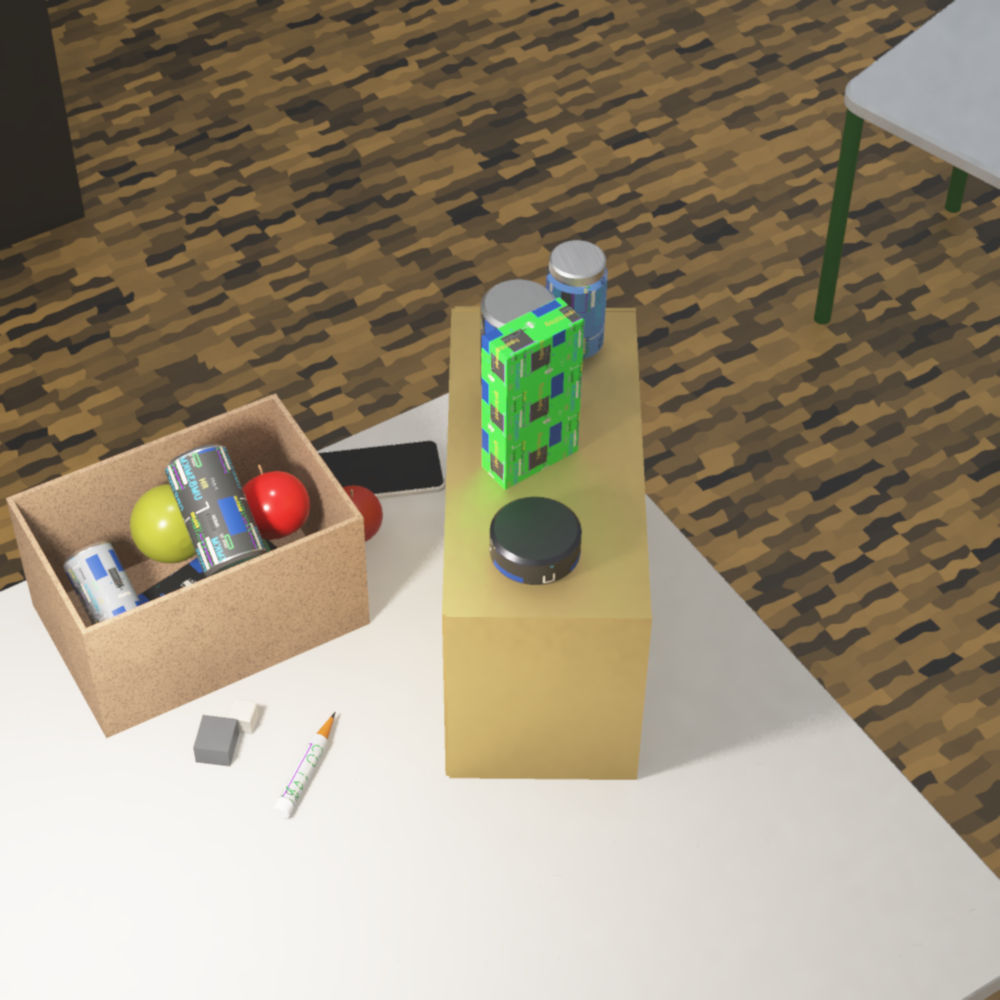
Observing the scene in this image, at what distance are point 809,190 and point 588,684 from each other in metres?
1.913

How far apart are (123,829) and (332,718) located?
9.25 inches

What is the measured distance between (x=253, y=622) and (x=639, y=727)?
406 mm

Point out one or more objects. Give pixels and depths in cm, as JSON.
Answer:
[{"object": "box", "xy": [531, 392], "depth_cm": 196.1}, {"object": "phone", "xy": [389, 468], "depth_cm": 239.1}]

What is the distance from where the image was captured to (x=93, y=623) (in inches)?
84.47

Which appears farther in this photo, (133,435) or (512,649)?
(133,435)

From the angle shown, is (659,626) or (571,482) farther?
(659,626)

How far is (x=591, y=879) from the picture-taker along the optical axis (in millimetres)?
2045

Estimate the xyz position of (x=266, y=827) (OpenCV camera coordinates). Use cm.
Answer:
(-22.8, 32.0, 208.2)

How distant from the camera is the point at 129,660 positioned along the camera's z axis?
2.087 m

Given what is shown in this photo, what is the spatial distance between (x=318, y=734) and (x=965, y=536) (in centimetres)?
138.2

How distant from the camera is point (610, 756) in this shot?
2092mm

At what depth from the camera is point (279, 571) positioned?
211.5 centimetres

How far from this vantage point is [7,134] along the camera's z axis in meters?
3.452

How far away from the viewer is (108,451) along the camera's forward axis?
329.2cm

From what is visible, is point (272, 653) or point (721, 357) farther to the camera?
point (721, 357)

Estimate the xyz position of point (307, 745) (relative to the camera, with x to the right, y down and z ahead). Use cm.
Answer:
(-19.2, 24.5, 213.1)

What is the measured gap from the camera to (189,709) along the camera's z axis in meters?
2.177
